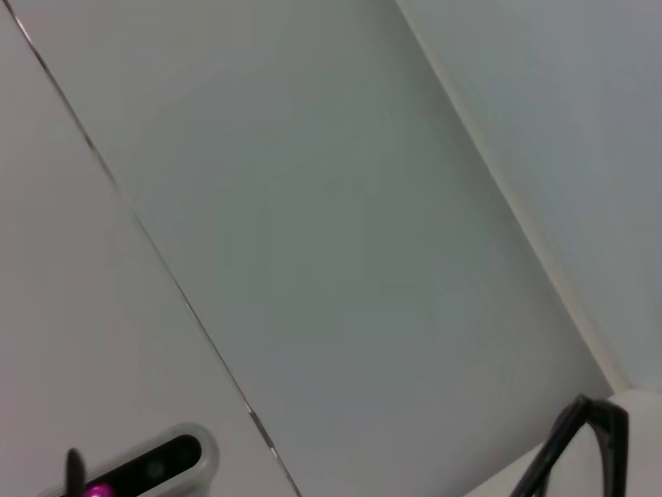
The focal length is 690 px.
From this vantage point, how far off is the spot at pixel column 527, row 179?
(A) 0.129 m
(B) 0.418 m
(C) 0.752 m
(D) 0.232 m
C
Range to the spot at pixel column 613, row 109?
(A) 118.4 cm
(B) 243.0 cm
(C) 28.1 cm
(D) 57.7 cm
D
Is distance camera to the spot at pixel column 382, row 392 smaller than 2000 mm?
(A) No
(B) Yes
B
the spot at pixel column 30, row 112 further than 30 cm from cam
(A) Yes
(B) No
A
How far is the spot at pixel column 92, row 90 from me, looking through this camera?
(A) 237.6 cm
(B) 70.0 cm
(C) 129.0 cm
B
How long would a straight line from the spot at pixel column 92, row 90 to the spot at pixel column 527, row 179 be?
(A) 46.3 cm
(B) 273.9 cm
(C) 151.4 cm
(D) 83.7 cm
A
